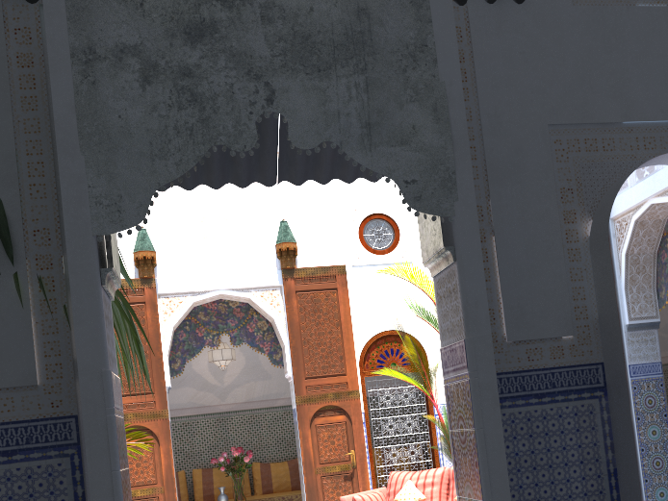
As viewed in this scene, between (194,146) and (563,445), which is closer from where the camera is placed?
(194,146)

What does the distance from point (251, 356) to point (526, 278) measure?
6970 mm

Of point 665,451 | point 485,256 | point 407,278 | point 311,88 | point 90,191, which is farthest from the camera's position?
point 407,278

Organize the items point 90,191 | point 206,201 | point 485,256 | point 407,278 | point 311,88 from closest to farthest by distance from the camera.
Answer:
1. point 90,191
2. point 311,88
3. point 485,256
4. point 407,278
5. point 206,201

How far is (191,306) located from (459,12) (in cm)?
478

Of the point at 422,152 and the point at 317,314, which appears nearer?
the point at 422,152

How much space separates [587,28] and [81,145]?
74.3 inches

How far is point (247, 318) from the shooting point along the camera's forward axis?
7737 mm

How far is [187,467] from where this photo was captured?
9.30m

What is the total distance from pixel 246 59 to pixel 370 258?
5120 millimetres

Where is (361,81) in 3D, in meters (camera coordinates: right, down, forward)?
(0.09, -0.52, 2.75)

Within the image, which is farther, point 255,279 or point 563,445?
point 255,279

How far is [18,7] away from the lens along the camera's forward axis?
2942mm

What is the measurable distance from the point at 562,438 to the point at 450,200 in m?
0.95

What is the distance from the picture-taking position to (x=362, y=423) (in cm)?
735

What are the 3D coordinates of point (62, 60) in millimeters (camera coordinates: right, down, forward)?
(-784, -539, 2630)

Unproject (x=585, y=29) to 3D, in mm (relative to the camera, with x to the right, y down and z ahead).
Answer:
(942, -816, 3262)

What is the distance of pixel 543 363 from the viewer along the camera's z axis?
9.69 feet

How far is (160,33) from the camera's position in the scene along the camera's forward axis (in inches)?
106

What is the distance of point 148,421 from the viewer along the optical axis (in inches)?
278

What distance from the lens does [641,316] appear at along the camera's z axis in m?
6.11

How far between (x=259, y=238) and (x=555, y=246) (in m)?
4.82

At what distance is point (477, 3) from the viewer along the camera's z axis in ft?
10.5
